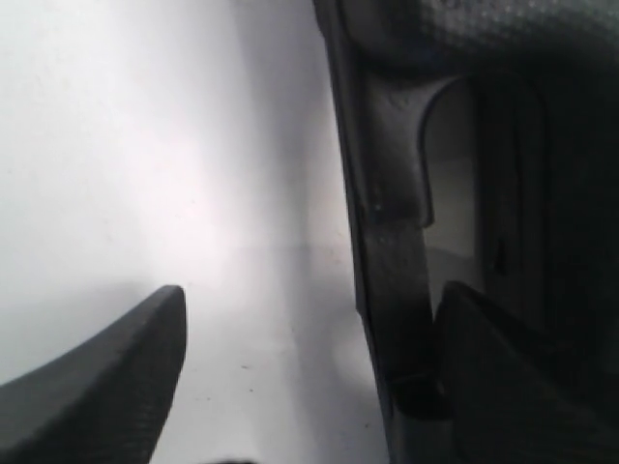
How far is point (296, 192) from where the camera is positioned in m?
0.133

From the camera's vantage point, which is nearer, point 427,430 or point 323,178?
point 427,430

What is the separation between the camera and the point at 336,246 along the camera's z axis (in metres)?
0.141

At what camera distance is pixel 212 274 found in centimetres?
13.8

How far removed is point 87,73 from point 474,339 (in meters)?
0.106

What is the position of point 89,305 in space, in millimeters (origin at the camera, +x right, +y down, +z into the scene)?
(-62, 27, 135)

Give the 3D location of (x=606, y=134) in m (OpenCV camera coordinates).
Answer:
(0.054, -0.014, 0.088)

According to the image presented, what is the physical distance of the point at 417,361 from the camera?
0.114 meters

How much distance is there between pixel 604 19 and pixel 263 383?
12.9 centimetres

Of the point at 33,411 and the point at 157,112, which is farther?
the point at 157,112

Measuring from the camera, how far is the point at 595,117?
0.088 m

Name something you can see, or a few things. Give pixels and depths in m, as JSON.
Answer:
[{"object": "handle", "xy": [392, 281], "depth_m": 0.106}]

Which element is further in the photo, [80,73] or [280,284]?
[280,284]

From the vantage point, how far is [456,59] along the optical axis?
79 mm

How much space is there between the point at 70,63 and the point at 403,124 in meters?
0.081

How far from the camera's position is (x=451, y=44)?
0.076 meters

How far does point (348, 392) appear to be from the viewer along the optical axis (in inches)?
6.21

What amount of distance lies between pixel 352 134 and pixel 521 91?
39 mm
